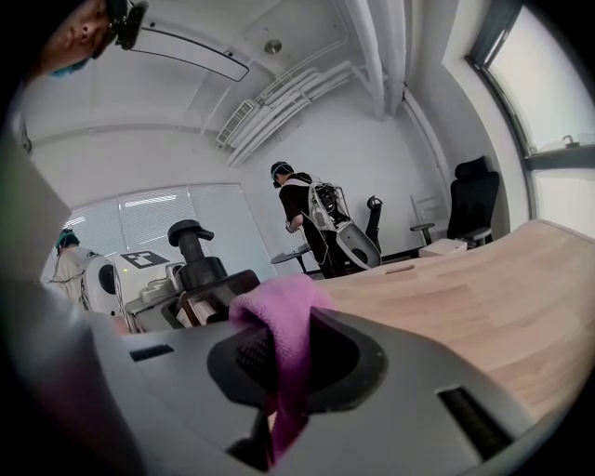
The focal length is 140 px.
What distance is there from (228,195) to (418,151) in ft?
10.108

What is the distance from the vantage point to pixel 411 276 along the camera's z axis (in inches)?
14.92

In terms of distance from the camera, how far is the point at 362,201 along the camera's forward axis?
1.908 metres

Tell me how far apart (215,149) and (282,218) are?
1998 mm

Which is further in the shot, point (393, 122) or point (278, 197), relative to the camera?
point (278, 197)

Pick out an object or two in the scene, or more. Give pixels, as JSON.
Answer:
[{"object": "cloth", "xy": [284, 321]}]

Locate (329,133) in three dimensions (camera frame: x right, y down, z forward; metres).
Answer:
(0.449, -1.603, 1.850)

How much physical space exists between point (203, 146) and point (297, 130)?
1.826 m

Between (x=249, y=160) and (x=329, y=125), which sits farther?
(x=249, y=160)

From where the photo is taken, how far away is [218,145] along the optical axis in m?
2.347

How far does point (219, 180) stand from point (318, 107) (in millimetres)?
2142

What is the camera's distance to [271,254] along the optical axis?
282.3cm

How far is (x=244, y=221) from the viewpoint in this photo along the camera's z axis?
2.537m

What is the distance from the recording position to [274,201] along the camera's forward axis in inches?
106.03

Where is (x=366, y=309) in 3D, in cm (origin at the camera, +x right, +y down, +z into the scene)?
(18.5, 20.0, 34.7)

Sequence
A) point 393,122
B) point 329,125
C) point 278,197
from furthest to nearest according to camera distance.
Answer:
point 278,197
point 329,125
point 393,122

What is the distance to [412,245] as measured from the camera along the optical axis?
167.7 centimetres

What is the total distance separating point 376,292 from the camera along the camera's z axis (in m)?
0.399
